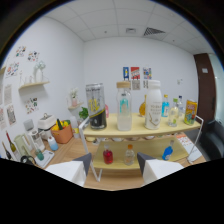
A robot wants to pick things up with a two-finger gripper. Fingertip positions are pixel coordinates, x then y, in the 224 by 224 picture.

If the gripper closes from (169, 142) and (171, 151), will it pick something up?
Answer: Yes

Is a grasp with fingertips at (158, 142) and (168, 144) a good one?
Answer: No

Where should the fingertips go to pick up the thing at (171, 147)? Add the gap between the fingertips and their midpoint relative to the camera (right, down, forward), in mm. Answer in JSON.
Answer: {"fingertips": [[164, 145], [176, 148]], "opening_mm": 58, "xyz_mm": [238, 143, 278]}

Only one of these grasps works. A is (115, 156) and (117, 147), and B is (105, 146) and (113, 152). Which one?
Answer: B

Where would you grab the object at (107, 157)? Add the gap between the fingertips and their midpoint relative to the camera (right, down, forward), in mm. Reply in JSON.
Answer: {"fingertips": [[99, 150], [114, 152]], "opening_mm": 60, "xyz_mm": [-19, 150, 315]}

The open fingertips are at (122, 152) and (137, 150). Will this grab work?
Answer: Yes

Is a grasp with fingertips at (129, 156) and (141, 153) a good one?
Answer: No

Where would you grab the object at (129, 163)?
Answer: [[124, 153], [136, 150]]

